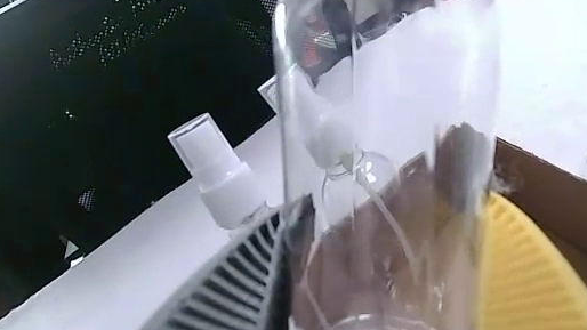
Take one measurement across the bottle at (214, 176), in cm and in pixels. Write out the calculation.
Real size ≈ 1.9 cm
Edge pixels: (199, 185), (242, 161)
Apparent size = √((242 - 199)² + (185 - 161)²) = 49 px
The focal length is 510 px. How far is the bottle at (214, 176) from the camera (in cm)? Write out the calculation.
Depth = focal length · real size / apparent size = 510 · 1.9 / 49 = 19.8 cm
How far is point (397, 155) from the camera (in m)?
0.10
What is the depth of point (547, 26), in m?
0.47
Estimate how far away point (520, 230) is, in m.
0.11
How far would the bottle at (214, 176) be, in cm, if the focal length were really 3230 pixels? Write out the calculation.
Depth = focal length · real size / apparent size = 3230 · 1.9 / 49 = 125.2 cm
